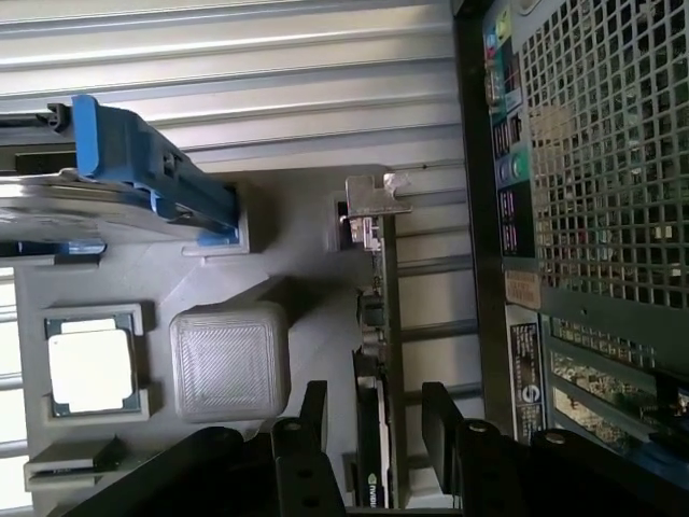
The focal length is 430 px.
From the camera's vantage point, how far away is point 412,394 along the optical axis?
255 mm

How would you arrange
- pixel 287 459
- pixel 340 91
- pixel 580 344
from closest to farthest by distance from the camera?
pixel 287 459
pixel 580 344
pixel 340 91

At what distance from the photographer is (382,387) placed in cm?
17.5

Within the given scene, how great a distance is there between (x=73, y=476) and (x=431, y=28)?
0.315 meters

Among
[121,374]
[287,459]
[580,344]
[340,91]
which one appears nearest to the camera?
[287,459]

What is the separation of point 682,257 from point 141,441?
26.7cm

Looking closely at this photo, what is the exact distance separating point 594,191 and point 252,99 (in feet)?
0.613

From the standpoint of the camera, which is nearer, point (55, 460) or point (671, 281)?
point (671, 281)

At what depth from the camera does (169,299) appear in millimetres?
242

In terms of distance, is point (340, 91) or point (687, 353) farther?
point (340, 91)

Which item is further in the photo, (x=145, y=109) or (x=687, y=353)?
(x=145, y=109)

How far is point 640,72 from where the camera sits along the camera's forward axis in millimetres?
126

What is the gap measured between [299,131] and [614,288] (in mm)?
180

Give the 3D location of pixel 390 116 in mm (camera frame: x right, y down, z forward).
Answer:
(27, -86, 250)

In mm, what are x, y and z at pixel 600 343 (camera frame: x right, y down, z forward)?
(101, 31, 166)

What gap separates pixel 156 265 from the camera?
0.792 feet

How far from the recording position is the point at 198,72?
0.247m

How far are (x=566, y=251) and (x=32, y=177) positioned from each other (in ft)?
0.595

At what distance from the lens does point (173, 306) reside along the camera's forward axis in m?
0.242

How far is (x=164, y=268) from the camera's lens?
9.51 inches

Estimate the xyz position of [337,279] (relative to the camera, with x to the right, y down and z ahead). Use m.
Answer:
(-0.004, 0.009, 0.247)

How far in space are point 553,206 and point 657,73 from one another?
7.0 cm

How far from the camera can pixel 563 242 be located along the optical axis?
178mm
